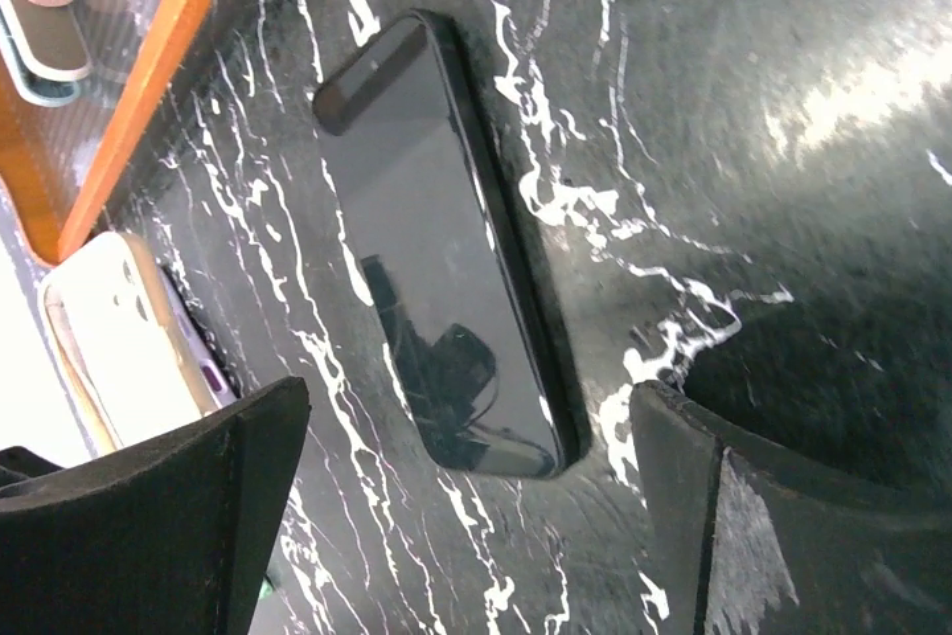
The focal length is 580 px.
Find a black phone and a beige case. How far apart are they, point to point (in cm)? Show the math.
Black phone: at (427, 221), depth: about 18.7 cm
Beige case: at (131, 376), depth: about 25.5 cm
Gap across the image: about 15.3 cm
Depth gap = 25.5 - 18.7 = 6.8 cm
Total distance = sqrt(gap across the image^2 + depth gap^2) = sqrt(15.3^2 + 6.8^2) = 16.7 cm
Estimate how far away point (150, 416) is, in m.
0.256
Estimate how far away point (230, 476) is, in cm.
10.5
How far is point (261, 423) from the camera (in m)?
0.119
